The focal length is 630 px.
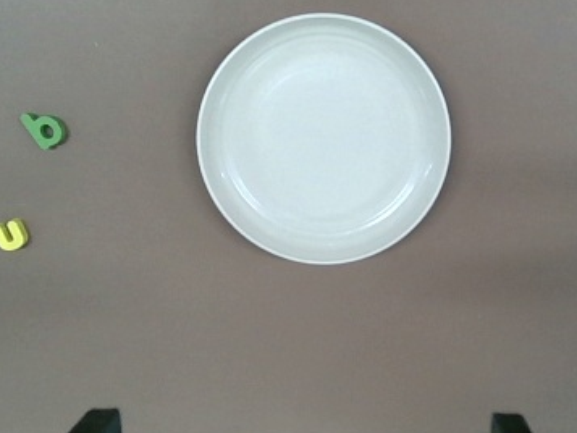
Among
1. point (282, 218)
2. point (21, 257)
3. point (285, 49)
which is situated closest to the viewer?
point (285, 49)

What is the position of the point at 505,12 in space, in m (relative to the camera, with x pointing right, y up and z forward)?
(0.169, 0.160, 0.469)

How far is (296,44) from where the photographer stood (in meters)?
0.48

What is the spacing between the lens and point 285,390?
576 mm

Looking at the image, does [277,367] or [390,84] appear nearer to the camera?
[390,84]

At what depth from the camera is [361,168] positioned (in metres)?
0.51

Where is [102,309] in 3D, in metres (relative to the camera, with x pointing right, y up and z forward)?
(-0.161, -0.081, 0.569)

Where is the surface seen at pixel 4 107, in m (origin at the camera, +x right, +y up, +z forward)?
(-0.227, 0.088, 0.524)

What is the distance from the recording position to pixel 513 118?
1.609 feet

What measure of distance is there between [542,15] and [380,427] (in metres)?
0.39

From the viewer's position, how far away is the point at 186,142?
1.709 ft

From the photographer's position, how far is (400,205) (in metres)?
0.51

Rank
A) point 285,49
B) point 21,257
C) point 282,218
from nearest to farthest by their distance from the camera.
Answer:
point 285,49
point 282,218
point 21,257

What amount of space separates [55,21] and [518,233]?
41.1 centimetres

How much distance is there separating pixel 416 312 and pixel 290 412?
15.1cm

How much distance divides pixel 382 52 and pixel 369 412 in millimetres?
323

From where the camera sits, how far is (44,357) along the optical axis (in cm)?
58.6

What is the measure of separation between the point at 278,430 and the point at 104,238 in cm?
23.6

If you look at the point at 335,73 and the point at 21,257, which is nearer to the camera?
the point at 335,73

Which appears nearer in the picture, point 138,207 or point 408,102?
point 408,102

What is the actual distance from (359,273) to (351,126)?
128 mm

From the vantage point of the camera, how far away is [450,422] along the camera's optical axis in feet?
1.87

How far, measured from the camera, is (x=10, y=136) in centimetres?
53.1
